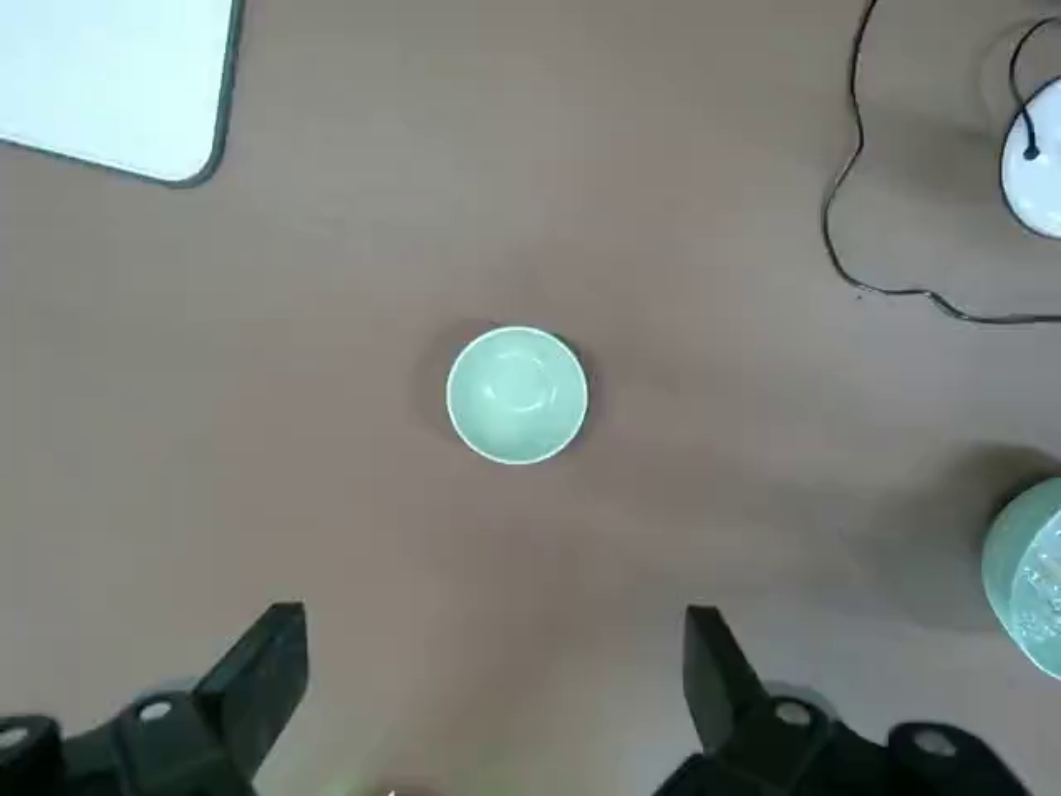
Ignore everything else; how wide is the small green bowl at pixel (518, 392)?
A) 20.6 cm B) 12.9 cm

B) 12.9 cm

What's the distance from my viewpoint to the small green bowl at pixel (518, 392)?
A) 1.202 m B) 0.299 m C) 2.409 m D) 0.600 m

D) 0.600 m

